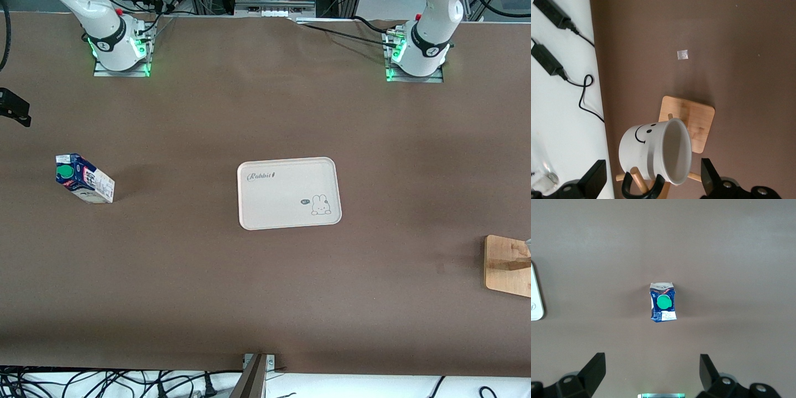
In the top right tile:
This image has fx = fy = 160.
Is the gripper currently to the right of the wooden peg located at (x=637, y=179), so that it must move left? yes
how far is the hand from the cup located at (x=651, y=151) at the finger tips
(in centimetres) The gap is 4.0 centimetres.
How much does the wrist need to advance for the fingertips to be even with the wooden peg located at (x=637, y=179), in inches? Around 0.6 inches to go.
